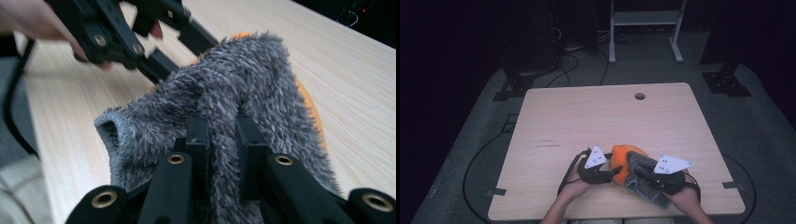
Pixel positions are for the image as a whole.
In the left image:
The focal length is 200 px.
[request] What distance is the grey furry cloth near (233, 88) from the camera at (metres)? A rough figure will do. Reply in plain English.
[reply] From the lens, the grey furry cloth near (233, 88) is about 0.09 m away.
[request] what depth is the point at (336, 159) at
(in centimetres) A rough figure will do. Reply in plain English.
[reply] The z-distance from the camera to the point at (336, 159) is 22 cm.
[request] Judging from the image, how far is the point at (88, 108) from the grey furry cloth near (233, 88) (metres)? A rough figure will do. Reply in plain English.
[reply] Going straight from the point at (88, 108) to the grey furry cloth near (233, 88) covers 0.20 m.
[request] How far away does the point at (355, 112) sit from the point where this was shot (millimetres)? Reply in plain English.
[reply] The z-distance from the camera to the point at (355, 112) is 269 mm.
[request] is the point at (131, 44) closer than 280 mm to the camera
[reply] Yes
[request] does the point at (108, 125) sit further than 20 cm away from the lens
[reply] No
